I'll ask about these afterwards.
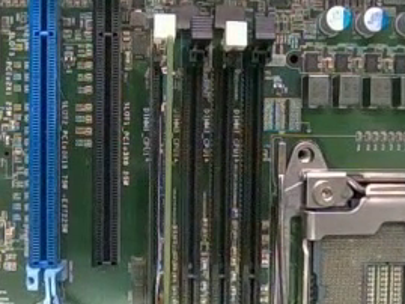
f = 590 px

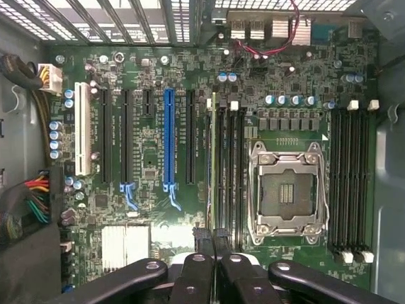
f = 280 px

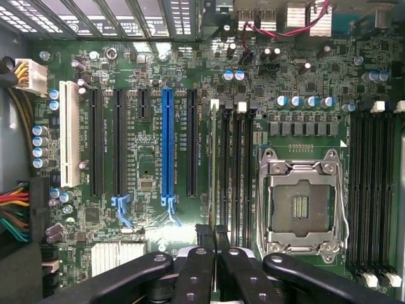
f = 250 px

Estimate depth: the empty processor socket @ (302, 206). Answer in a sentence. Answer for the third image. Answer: I'd say 21.8 cm.
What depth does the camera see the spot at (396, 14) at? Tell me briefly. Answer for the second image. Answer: Maybe 20.4 cm.
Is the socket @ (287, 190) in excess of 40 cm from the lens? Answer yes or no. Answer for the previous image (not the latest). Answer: no
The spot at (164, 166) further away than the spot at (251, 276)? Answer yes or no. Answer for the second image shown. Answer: yes
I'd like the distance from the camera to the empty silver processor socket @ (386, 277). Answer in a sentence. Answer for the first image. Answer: The depth is 20.9 cm.
